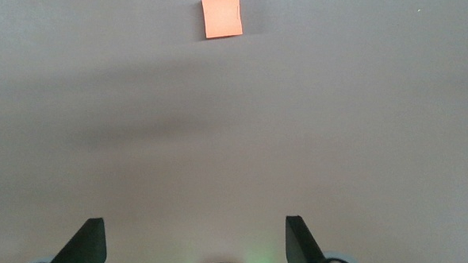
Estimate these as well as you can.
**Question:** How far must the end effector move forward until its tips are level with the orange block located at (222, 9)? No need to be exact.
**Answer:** 37 cm

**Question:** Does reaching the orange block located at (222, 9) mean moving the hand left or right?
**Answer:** right

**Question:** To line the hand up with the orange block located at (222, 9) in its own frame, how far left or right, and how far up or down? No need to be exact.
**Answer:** right: 2 cm / up: 18 cm

